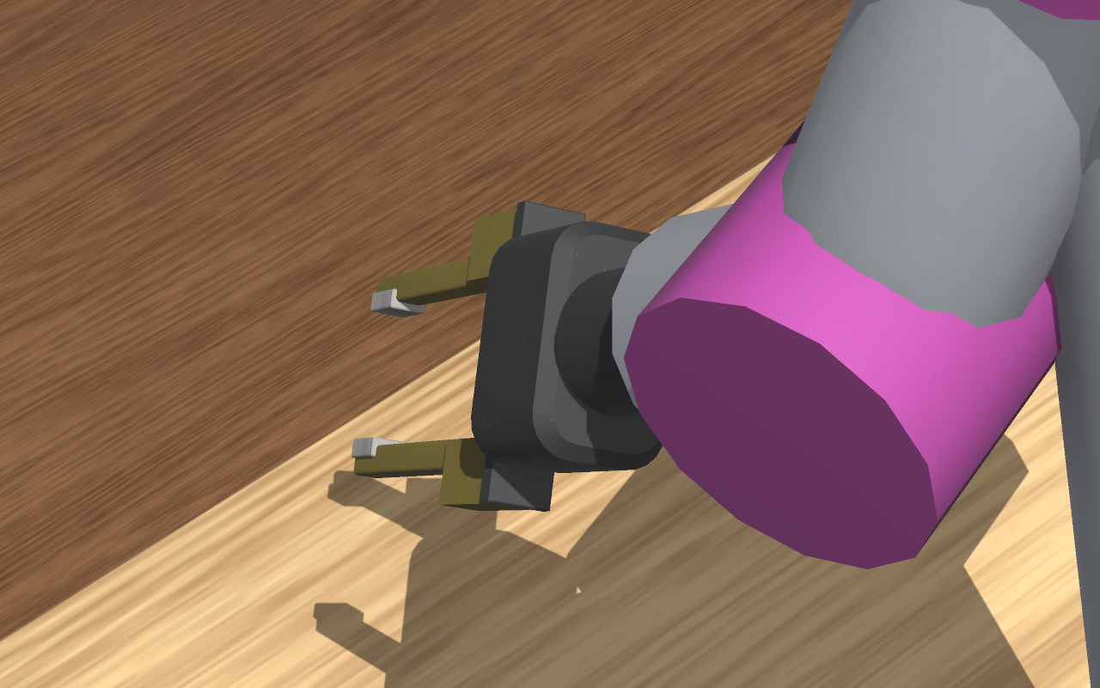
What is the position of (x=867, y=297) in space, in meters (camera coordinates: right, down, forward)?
(0.067, -0.010, 0.517)

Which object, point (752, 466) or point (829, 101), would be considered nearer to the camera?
point (829, 101)

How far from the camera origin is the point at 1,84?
217.3 centimetres

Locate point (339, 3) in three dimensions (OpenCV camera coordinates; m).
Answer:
(-0.190, -0.306, 2.217)

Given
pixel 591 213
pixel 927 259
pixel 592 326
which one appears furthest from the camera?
pixel 591 213

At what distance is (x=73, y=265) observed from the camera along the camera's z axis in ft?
6.681

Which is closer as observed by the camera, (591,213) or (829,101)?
(829,101)

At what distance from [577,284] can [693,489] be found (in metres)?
0.401

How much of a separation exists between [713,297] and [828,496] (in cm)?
5.7

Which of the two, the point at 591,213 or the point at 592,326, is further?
the point at 591,213

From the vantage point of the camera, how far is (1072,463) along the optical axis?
1.918 feet

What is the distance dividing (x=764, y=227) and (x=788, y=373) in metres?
0.034

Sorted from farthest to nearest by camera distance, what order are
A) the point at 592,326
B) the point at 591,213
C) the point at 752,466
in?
the point at 591,213 > the point at 592,326 > the point at 752,466

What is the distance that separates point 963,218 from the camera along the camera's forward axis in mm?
501

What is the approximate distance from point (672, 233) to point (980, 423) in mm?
108

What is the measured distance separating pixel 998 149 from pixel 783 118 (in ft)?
5.330

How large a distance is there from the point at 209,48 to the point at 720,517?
4.089ft

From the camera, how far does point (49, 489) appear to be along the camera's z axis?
1894 mm

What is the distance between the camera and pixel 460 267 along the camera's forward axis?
761 mm

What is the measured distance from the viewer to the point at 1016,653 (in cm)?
100.0

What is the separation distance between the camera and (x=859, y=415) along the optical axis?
51.8cm

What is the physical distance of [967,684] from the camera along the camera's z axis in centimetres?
99.2

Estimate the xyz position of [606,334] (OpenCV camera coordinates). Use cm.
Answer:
(1.5, -0.3, 63.6)
